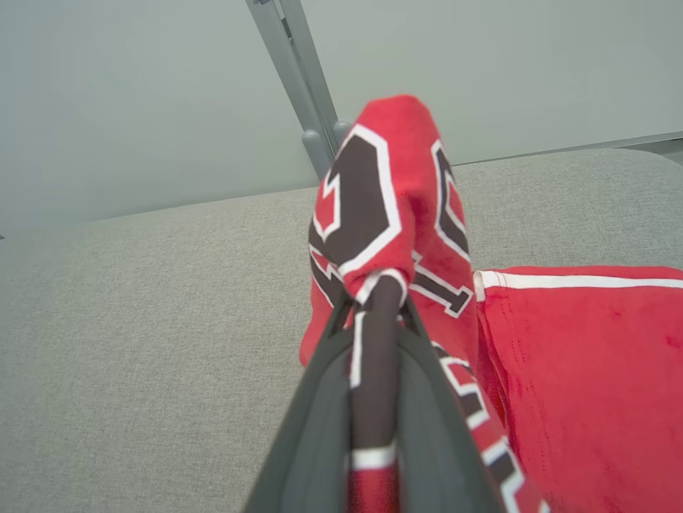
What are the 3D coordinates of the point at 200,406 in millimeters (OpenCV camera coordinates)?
(-118, 126, 299)

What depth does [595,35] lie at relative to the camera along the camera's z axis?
1.708ft

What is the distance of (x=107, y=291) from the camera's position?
40.8 centimetres

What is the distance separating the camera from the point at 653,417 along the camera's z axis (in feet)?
0.61

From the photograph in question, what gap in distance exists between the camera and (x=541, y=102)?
62.1 cm

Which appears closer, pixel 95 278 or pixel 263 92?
pixel 95 278

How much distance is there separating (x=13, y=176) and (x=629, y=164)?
3.776 ft

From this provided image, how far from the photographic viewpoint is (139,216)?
49.0 centimetres

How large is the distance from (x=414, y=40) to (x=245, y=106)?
32.0 cm

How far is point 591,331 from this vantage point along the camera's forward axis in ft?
0.72

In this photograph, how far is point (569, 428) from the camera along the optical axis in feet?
0.61

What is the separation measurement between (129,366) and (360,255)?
341 millimetres

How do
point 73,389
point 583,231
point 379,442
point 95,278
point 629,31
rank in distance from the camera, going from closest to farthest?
point 379,442, point 583,231, point 73,389, point 95,278, point 629,31

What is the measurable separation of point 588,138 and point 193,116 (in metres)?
0.78

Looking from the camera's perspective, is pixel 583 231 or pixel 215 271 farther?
pixel 215 271

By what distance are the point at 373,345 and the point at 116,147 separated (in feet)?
2.78

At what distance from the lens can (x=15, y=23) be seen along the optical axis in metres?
0.54

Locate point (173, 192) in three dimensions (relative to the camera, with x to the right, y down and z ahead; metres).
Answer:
(-0.391, -0.149, 0.836)

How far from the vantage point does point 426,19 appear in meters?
0.52

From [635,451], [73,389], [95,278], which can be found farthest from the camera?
[95,278]

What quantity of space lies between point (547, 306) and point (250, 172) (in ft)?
2.25

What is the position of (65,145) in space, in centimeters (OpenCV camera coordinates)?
(-56.8, -22.9, 73.2)

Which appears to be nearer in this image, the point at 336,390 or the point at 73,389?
the point at 336,390
